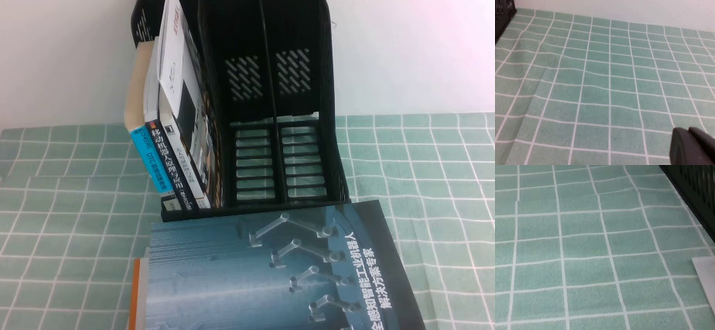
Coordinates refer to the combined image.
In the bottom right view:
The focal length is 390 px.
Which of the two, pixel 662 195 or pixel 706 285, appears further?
pixel 662 195

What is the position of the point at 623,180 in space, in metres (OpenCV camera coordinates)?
(0.024, -0.088, 0.520)

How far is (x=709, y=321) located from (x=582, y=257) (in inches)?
5.39

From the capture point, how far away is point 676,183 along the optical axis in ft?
1.634

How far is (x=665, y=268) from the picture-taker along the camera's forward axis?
1.256 feet

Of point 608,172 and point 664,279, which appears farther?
point 608,172

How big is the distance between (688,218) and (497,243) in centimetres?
21.3

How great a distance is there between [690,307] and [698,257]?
0.233 ft

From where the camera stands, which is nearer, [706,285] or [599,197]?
[706,285]

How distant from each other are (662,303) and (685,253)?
7.5cm

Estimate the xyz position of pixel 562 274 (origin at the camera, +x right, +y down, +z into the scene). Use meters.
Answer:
(-0.041, 0.026, 0.376)

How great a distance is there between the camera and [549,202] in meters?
0.475

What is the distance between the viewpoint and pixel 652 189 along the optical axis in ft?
1.635

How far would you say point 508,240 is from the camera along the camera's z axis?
41.5 cm

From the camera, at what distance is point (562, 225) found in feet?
1.426

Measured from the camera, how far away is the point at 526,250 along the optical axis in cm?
40.3

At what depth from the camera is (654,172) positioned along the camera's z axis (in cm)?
54.0

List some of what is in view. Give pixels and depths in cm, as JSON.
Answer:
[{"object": "green grid cloth", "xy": [546, 272], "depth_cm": 37.8}]
